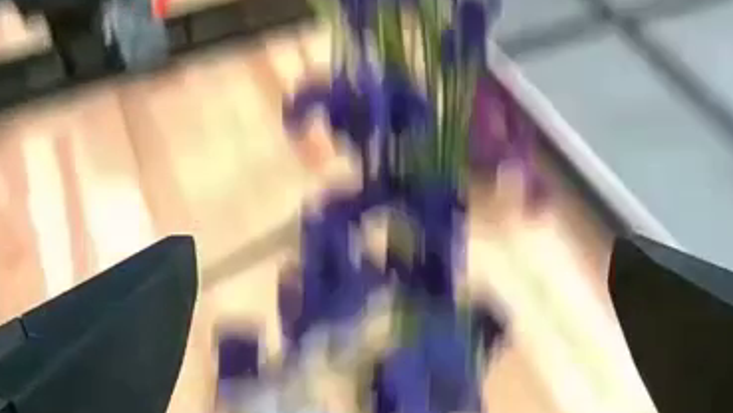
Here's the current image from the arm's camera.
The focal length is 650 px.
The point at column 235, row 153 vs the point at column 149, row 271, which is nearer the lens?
Looks like the point at column 149, row 271.
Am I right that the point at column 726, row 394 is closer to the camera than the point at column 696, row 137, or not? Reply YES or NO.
YES.
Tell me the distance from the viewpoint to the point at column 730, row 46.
79.6 inches.
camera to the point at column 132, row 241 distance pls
Around 22.0 inches.
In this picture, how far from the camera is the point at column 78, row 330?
Looks like 2.8 inches.
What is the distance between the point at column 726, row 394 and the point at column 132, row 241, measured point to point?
Straight line: 21.2 inches.
